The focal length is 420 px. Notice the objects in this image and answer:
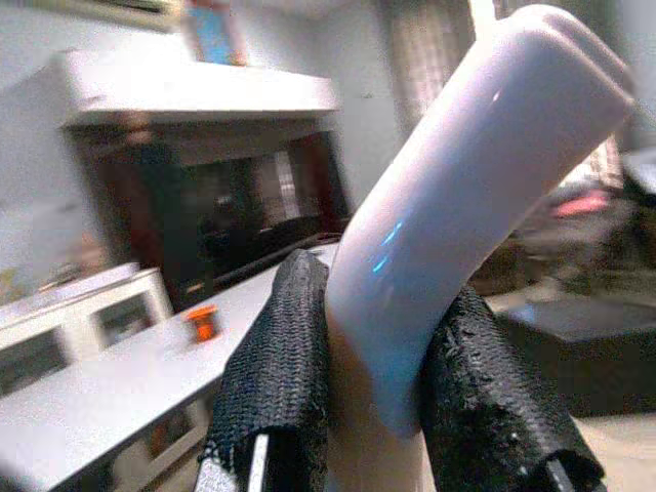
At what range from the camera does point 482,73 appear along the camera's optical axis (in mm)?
64

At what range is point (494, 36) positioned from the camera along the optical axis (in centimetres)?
6.6

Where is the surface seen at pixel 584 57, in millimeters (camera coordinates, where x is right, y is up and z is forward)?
(37, 27, 60)

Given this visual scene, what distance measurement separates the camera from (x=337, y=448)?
79 mm

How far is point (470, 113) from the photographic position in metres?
0.06

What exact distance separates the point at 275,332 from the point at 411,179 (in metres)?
0.03

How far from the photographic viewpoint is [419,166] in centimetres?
6.6

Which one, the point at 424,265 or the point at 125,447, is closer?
the point at 424,265

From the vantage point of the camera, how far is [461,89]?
0.213 feet

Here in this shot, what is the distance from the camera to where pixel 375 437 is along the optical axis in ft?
0.25

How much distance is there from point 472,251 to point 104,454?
2.617 feet

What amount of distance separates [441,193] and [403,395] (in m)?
0.04

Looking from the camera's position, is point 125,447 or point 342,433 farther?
point 125,447

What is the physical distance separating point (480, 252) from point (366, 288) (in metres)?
0.02

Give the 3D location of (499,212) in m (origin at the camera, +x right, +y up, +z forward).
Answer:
(0.027, 0.005, 0.066)

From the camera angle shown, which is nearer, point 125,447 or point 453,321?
point 453,321

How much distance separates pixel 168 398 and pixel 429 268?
0.87 m

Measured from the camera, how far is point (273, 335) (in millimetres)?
66

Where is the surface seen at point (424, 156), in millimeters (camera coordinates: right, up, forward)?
(15, 14, 66)

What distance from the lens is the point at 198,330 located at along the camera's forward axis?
1.06 meters
